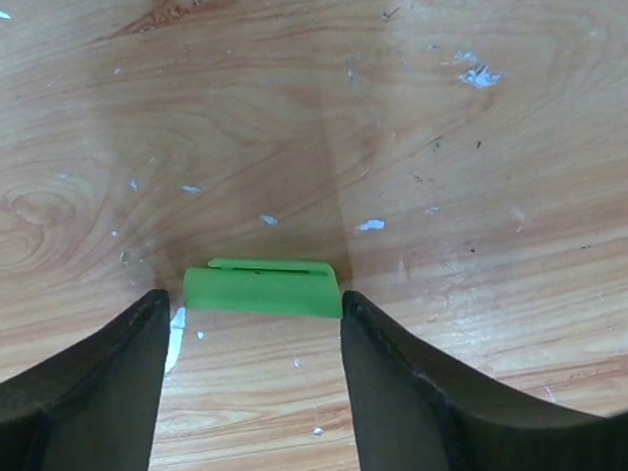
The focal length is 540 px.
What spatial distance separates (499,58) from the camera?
117mm

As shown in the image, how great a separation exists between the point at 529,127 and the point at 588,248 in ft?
0.138

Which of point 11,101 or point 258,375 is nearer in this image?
point 11,101

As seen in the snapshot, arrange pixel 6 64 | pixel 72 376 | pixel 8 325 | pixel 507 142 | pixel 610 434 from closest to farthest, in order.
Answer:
1. pixel 610 434
2. pixel 72 376
3. pixel 6 64
4. pixel 507 142
5. pixel 8 325

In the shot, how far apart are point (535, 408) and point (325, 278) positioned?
0.072 metres

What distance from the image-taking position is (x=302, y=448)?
0.192m

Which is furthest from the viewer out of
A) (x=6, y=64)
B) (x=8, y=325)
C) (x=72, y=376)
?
(x=8, y=325)

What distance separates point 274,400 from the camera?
0.577ft

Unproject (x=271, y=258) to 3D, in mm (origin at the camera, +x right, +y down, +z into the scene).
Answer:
(-11, 6, 143)

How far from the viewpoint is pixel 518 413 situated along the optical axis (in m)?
0.071

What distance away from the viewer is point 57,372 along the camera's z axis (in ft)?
0.277

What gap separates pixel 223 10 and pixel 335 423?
0.450ft

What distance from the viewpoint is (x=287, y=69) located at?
0.114 meters

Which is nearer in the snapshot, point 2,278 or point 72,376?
point 72,376

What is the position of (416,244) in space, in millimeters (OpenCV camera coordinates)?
(26, 2, 143)

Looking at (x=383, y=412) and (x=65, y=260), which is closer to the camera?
(x=383, y=412)

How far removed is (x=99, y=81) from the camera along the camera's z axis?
0.367 ft

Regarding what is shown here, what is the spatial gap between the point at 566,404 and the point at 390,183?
0.108m

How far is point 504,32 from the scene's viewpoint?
0.113 metres

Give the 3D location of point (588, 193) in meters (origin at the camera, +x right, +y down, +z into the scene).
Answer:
(0.067, -0.010, 0.138)

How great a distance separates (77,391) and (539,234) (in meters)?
0.117

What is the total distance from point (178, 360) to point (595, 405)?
5.43 inches

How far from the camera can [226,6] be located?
10.6cm
